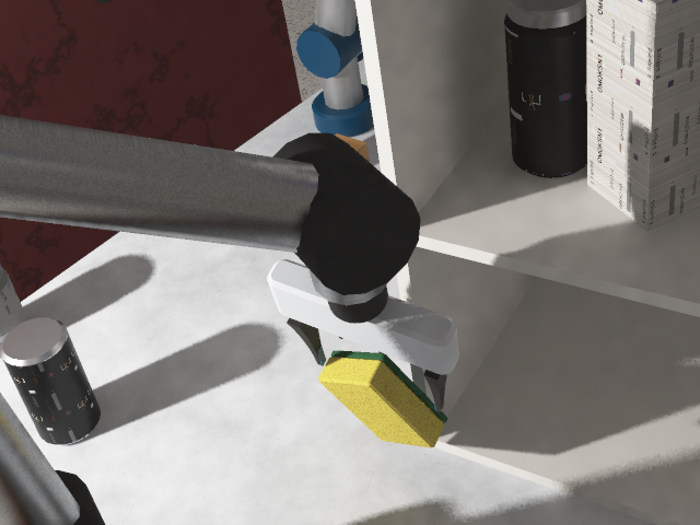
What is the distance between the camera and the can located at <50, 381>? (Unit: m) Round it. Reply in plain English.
Its depth is about 1.04m.
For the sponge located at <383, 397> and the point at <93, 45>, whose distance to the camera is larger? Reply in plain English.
The point at <93, 45> is further away.
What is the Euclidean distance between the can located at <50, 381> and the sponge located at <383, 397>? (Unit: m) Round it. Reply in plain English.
Looks like 0.34m.
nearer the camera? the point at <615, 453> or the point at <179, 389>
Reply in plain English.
It's the point at <615, 453>.
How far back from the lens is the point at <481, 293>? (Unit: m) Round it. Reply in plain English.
Depth: 1.04m.
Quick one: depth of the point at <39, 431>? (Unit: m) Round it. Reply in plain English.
The point at <39, 431> sits about 1.09m away.
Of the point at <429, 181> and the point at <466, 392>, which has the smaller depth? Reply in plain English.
It's the point at <429, 181>.
